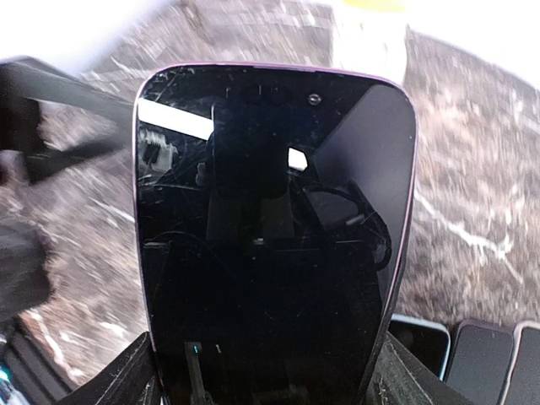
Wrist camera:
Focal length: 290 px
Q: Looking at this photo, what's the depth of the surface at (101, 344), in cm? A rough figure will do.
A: approximately 23 centimetres
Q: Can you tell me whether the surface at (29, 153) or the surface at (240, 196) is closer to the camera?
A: the surface at (240, 196)
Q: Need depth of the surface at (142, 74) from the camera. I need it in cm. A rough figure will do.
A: approximately 41 centimetres
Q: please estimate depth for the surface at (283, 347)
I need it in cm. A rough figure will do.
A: approximately 8 centimetres
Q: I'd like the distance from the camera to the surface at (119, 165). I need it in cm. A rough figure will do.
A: approximately 33 centimetres
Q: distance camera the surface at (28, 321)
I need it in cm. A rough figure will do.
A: approximately 25 centimetres
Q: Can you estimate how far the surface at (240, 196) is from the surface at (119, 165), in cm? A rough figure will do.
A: approximately 31 centimetres
